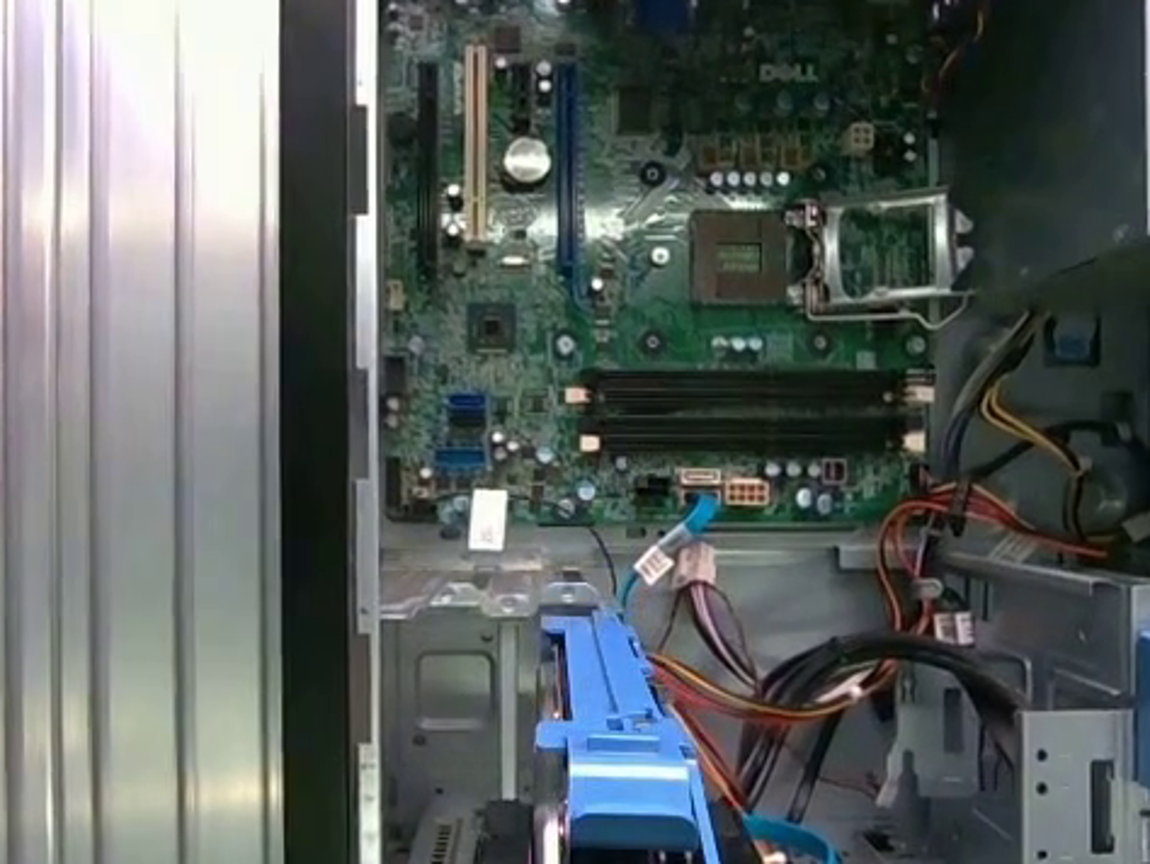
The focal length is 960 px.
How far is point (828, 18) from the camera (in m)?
0.429
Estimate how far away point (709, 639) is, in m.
0.415
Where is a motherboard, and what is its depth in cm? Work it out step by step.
Position in the image: (605, 353)
Edge pixels: (653, 521), (659, 6)
Span in pixels = √((659 − 653)² + (521 − 6)²) = 515 px
Physical span ≈ 23.1 cm
Depth = focal length × physical span ÷ span in pixels = 960 × 23.1 ÷ 515 = 43.1 cm
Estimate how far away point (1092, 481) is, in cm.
44.1
